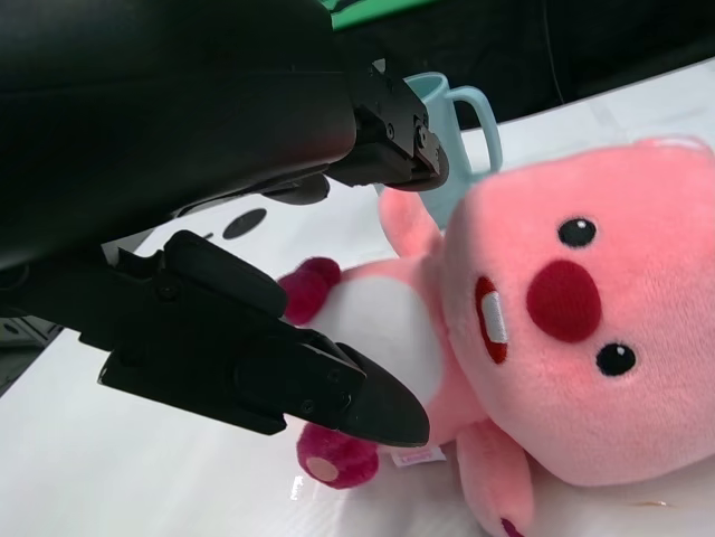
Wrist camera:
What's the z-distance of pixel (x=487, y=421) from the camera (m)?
Approximately 0.166 m.
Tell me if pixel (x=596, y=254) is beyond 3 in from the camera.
Yes
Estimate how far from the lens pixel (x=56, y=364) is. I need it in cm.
Close to 43.3 cm.
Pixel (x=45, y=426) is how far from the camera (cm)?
Its depth is about 35.2 cm.
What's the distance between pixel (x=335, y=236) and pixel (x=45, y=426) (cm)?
Close to 28.2 cm.
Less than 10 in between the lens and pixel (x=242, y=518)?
Yes
